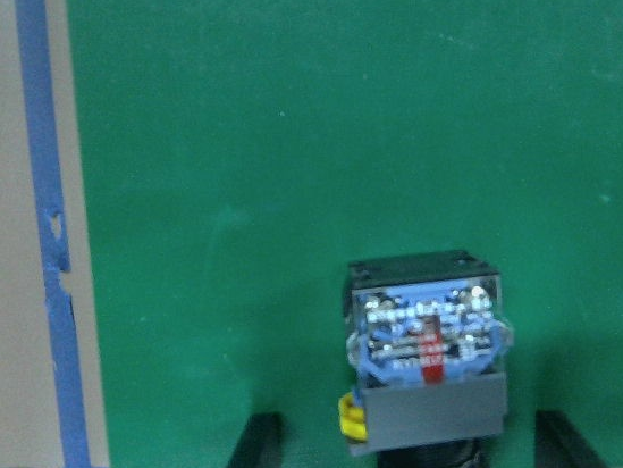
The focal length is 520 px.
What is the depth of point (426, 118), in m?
0.128
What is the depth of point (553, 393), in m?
0.148
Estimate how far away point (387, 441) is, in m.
0.121
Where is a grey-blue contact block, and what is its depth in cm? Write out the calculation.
Pixel: (449, 410)
Edges: (365, 419), (507, 405)
Apparent span = √((507 − 365)² + (419 − 405)²) = 143 px
Real span ≈ 3.3 cm
Depth = focal length × real span ÷ apparent span = 520 × 3.3 ÷ 143 = 12.0 cm
